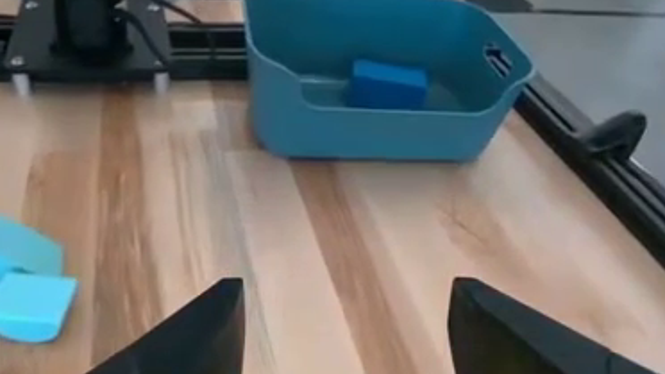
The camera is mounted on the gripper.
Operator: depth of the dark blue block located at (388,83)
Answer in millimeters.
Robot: Close to 487 millimeters.
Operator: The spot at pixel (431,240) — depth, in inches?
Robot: Approximately 15.0 inches.
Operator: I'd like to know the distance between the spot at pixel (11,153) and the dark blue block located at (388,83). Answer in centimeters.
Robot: About 29.1 centimeters, straight-line.
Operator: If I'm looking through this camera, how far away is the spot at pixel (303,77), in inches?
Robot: I'd say 20.5 inches.
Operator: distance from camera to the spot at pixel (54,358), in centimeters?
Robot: Somewhere near 26.7 centimeters.
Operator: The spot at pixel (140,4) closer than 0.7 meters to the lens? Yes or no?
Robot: yes
